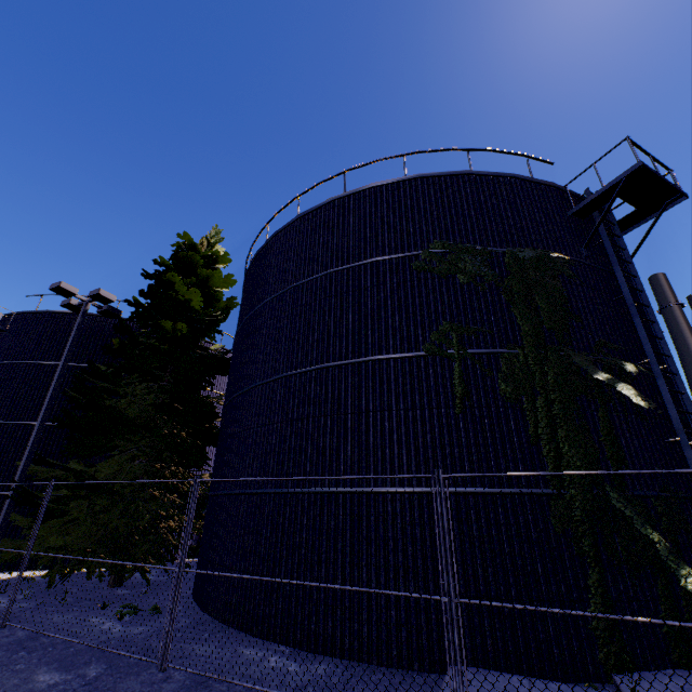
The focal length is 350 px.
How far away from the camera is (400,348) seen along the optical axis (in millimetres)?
8719

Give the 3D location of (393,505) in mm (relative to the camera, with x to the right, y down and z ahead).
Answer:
(991, 3360, 7289)

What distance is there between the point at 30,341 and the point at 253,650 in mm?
19887

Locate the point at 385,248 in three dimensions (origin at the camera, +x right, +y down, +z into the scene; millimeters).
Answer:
(1159, -2875, 10164)

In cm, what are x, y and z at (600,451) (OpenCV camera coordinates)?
(551, 228, 749)

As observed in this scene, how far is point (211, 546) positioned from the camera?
10055mm

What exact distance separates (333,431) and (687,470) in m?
6.18

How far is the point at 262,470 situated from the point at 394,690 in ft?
17.4

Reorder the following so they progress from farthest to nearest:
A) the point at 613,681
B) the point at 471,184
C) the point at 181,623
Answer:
the point at 471,184 > the point at 181,623 > the point at 613,681

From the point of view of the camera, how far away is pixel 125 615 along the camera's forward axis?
28.2ft

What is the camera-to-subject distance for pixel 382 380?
27.9 ft

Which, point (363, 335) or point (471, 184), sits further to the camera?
point (471, 184)

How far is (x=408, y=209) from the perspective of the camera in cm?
1057

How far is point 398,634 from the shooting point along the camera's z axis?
638 cm

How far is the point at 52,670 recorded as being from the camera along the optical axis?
5.96 metres

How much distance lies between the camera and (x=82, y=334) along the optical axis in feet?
61.8

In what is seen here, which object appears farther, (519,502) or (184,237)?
(184,237)

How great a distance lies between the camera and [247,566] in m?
8.47

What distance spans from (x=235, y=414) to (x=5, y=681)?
22.7 ft

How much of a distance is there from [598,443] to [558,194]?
801 cm

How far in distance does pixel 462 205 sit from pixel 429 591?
979 centimetres

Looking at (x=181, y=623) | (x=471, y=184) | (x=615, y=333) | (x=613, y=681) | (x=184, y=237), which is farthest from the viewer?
(x=184, y=237)

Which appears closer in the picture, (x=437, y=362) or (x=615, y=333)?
(x=437, y=362)
